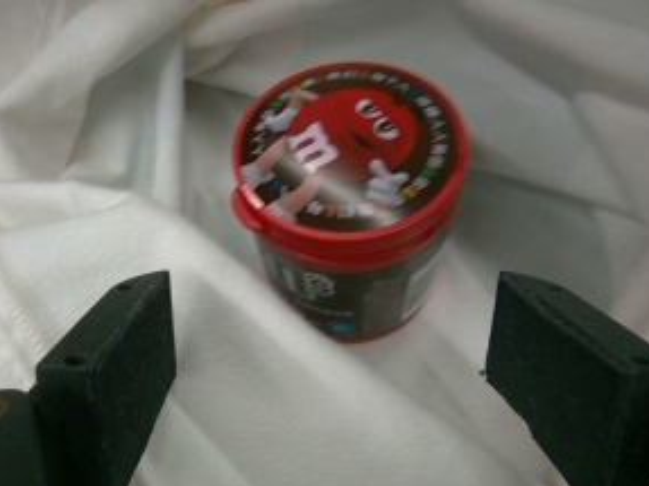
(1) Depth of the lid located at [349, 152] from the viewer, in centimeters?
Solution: Roughly 12.7 cm.
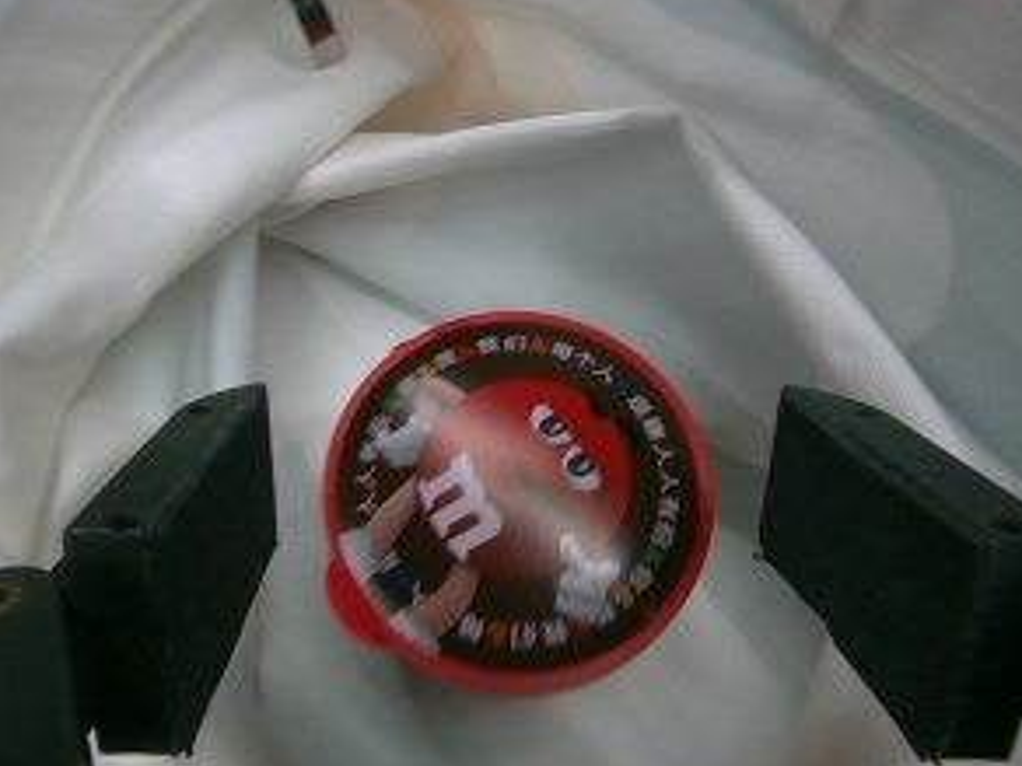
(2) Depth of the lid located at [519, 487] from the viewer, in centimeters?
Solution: Roughly 12.0 cm.
